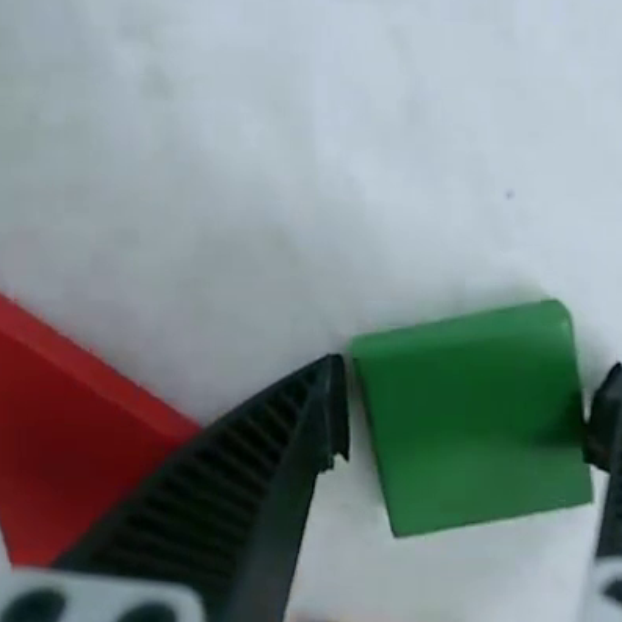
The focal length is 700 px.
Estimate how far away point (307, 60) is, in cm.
11.1
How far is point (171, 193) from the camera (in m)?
0.116
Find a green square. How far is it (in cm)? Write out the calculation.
Pixel: (475, 417)
Endpoints: (370, 438), (580, 399)
Size in pixels = sqrt((580 - 370)**2 + (438 - 399)**2) = 214 px
Physical size ~ 3.5 cm
Distance from the camera = focal length * physical size / size in pixels = 700 * 3.5 / 214 = 11.4 cm
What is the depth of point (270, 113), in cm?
11.3
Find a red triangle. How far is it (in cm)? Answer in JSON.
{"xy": [36, 401], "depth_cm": 11.5}
